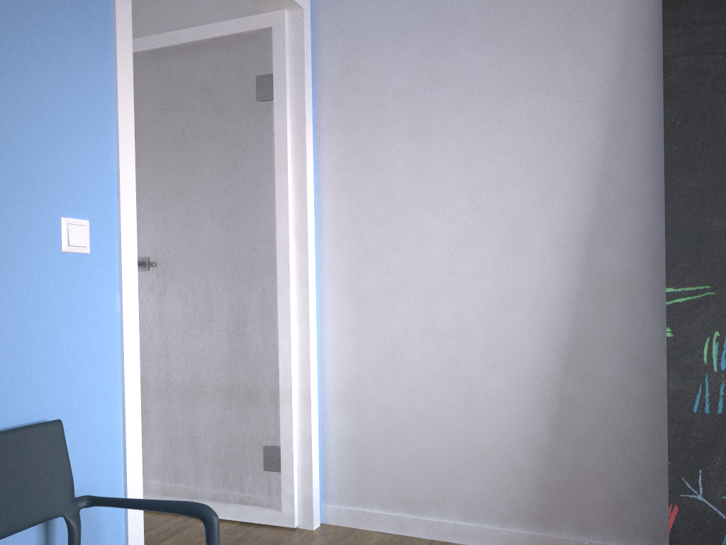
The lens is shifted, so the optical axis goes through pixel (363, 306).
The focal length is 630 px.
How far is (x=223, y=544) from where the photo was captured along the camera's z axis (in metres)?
2.38

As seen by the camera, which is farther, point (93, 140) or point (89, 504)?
point (93, 140)

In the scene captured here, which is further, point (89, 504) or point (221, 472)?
point (221, 472)

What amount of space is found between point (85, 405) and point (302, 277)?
1141 mm

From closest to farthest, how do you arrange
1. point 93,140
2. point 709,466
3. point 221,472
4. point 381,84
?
1. point 93,140
2. point 709,466
3. point 381,84
4. point 221,472

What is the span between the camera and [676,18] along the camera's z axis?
6.49ft

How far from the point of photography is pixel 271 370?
2550 millimetres

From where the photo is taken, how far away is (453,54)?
2.33 m

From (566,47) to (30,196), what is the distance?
1.76 metres

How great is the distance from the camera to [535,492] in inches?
88.3

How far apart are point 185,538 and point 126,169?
1511 mm

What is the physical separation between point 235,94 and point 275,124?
24cm

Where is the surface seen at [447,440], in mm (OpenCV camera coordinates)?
(320, 503, 2371)

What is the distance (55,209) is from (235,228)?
1.18 metres

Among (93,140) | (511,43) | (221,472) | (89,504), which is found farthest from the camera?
(221,472)

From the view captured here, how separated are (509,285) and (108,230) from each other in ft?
4.46

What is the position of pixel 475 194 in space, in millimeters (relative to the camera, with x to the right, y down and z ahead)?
(413, -412, 2308)

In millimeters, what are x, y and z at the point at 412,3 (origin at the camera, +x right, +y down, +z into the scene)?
(190, -1153, 2390)

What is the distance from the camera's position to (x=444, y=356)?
2369mm

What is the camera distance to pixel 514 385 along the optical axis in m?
2.26

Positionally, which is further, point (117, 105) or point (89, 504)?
point (117, 105)

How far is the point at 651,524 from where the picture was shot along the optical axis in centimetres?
209

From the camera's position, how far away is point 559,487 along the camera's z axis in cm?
221
